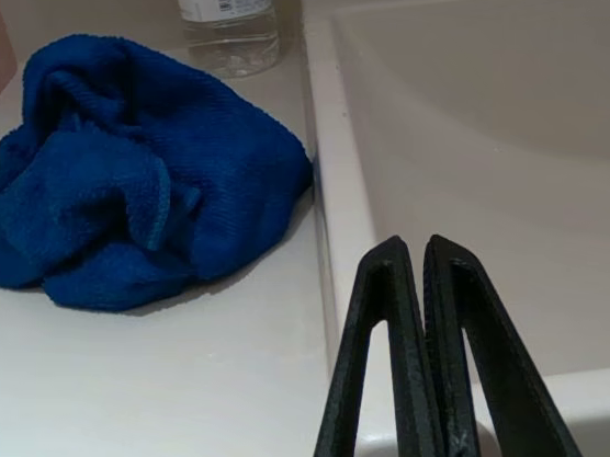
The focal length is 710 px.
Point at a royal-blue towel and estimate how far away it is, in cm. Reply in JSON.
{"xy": [134, 174], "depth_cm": 28.5}
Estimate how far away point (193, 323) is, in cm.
30.0
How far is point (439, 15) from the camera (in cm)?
44.8
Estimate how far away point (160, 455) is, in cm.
24.6
